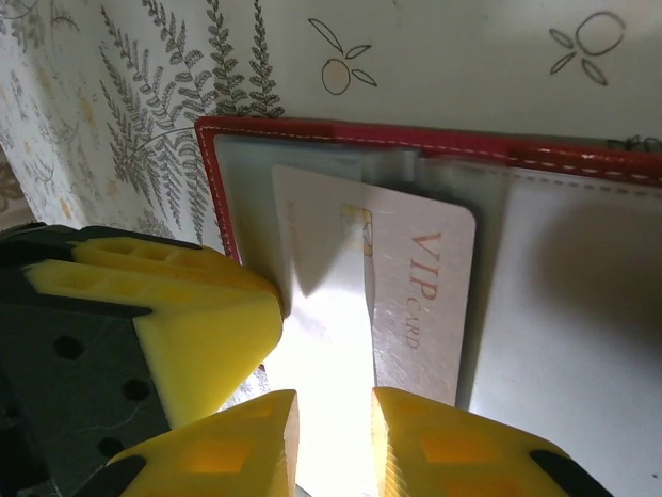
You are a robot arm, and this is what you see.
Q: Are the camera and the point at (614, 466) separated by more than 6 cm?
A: yes
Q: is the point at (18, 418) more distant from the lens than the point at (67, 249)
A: no
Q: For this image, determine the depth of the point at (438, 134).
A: 8.1 cm
